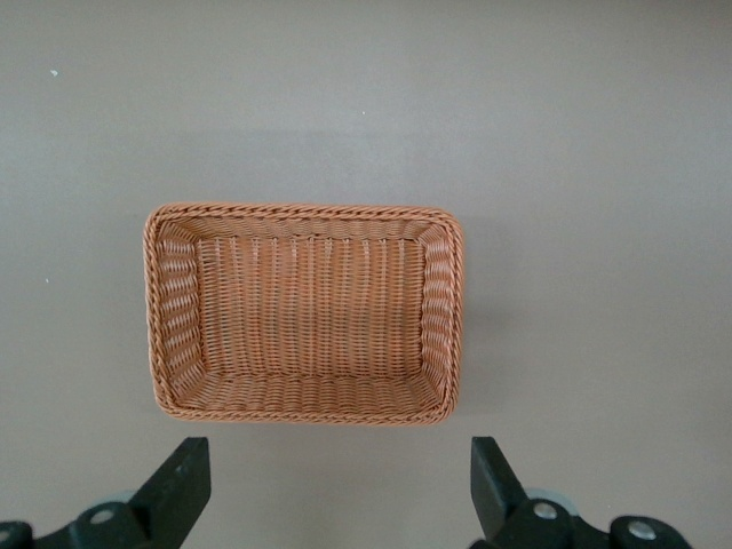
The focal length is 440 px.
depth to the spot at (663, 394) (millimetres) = 551
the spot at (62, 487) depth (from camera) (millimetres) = 565
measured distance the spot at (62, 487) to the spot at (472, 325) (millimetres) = 563
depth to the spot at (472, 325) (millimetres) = 541
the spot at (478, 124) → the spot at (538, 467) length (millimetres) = 433
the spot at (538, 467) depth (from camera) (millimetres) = 563
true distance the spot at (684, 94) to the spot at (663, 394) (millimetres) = 361
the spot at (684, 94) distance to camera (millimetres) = 508
